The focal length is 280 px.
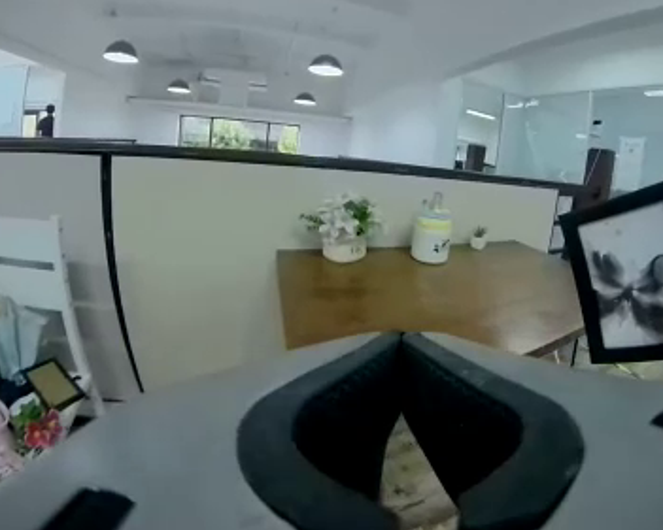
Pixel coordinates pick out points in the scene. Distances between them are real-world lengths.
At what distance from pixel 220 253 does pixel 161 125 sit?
594.1cm

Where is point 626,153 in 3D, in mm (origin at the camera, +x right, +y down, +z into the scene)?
(3487, -1148, 2083)

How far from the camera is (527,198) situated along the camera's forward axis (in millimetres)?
1045

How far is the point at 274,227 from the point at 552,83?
4471 mm

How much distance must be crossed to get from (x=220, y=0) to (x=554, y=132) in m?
5.616

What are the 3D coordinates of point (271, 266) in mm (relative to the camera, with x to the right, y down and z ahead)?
(-186, 8, 901)

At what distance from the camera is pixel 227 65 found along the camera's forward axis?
489.7cm

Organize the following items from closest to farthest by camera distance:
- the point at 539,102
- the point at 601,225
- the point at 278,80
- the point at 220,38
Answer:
1. the point at 601,225
2. the point at 539,102
3. the point at 220,38
4. the point at 278,80

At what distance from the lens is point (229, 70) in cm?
499.9

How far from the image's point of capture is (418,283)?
70.9 centimetres

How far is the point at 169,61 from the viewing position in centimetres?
458.3

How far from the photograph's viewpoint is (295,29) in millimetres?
3910

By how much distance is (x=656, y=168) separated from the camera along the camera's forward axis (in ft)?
5.761

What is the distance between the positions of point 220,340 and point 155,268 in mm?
301

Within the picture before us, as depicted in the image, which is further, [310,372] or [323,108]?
[323,108]

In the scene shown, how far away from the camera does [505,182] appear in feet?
3.265

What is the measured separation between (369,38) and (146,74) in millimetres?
4525

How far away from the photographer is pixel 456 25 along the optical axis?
7.719 feet

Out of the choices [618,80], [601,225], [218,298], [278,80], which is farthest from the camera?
[278,80]

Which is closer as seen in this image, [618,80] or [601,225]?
[601,225]

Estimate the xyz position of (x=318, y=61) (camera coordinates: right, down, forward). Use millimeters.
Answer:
(-310, -2901, 3463)

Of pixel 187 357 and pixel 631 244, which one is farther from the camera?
pixel 187 357

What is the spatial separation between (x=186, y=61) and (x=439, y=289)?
6605 millimetres
